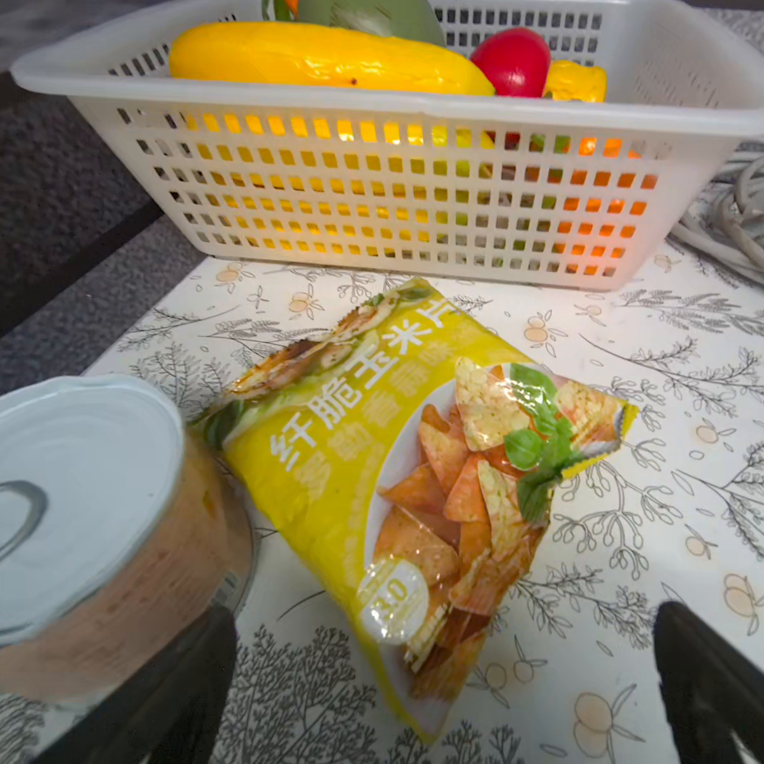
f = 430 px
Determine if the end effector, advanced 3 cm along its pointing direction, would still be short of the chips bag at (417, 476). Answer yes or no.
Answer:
Yes
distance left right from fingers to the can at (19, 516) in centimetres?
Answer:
10 to the left
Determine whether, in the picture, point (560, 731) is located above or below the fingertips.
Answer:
Below
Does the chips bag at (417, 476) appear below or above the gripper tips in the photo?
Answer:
Above
